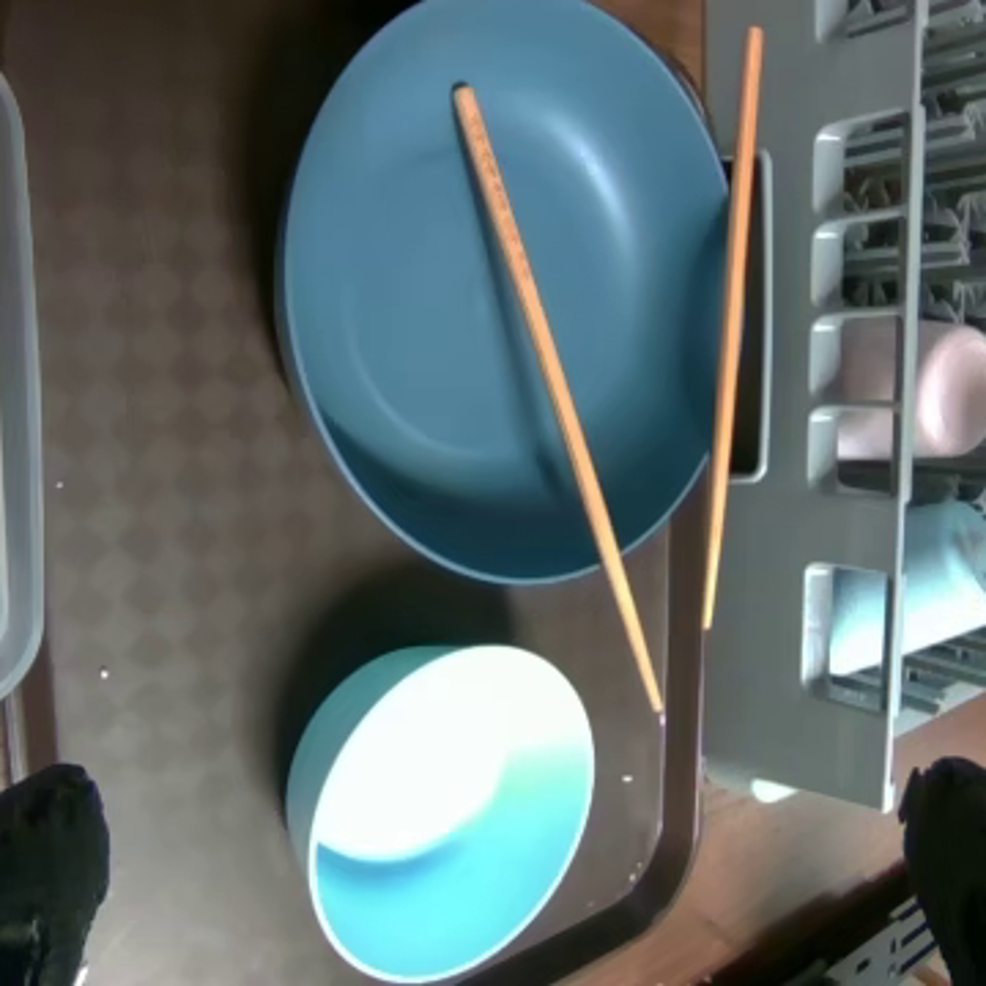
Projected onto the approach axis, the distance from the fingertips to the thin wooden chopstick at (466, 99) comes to 276 mm.
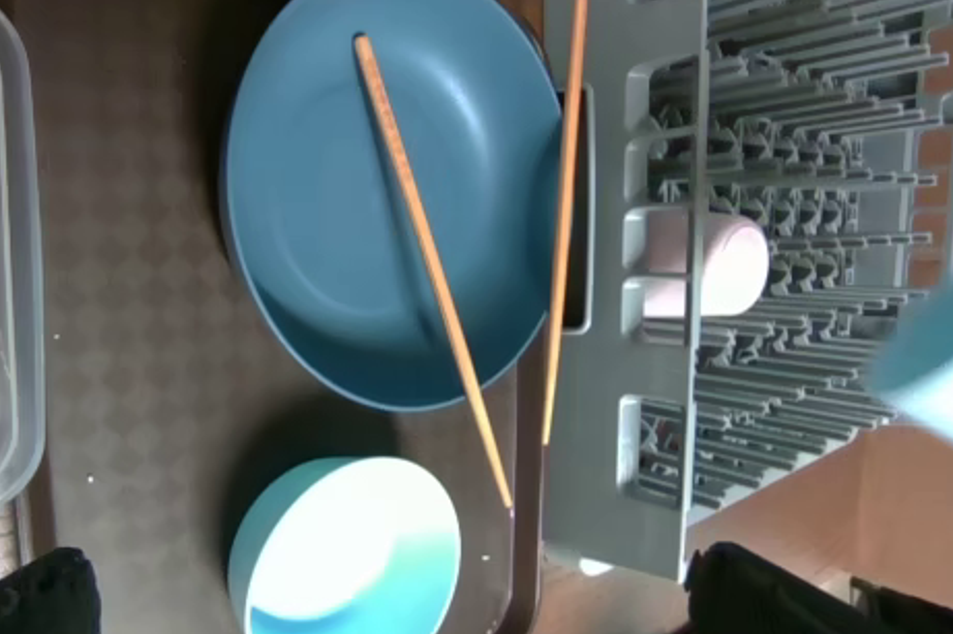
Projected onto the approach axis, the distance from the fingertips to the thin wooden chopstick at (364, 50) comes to 275 mm.
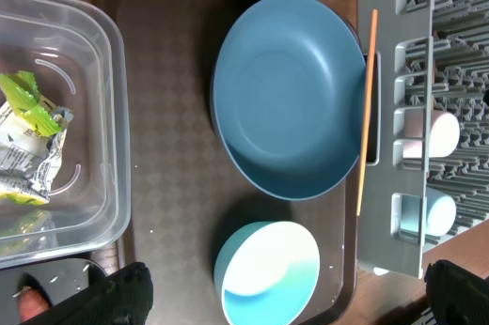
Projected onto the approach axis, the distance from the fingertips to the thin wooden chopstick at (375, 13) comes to 316 mm.
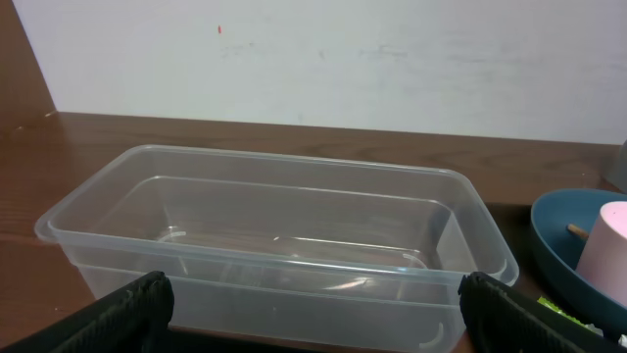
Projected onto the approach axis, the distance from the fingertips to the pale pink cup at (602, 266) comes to 128 mm.
